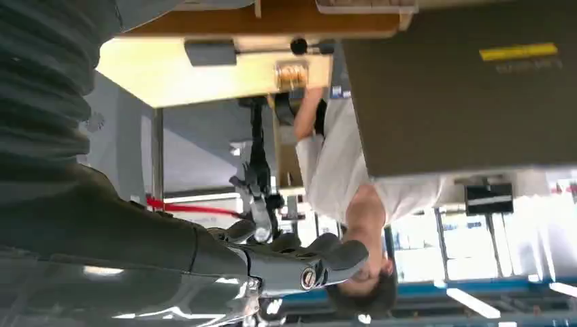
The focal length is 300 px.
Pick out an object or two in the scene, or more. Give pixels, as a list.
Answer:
- sensor [209,52]

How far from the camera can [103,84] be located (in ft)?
4.38

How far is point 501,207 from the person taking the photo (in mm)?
2796

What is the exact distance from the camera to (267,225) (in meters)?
1.86

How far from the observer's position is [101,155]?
1.28 meters

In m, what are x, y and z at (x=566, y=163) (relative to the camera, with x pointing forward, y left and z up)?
(0.230, -0.219, 0.002)

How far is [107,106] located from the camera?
1.32 metres

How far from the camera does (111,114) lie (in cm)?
130.7

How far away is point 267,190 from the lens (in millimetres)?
2072

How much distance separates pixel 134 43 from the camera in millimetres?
411
